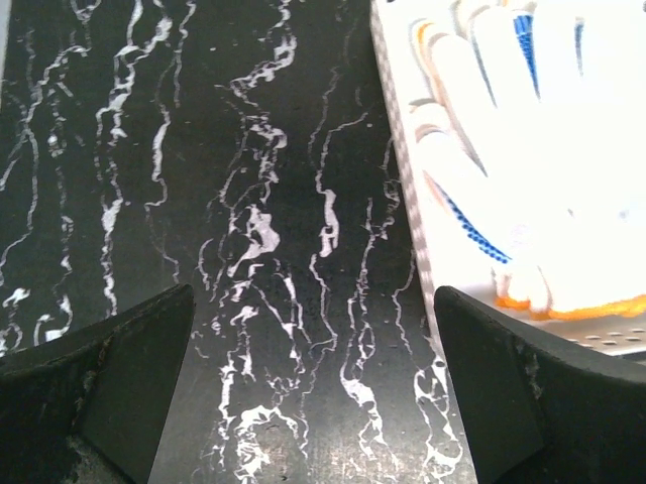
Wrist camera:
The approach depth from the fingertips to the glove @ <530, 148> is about 6 inches.
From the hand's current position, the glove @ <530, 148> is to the right.
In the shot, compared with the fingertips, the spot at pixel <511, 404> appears lower.
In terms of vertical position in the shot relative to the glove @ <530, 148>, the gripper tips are further down.
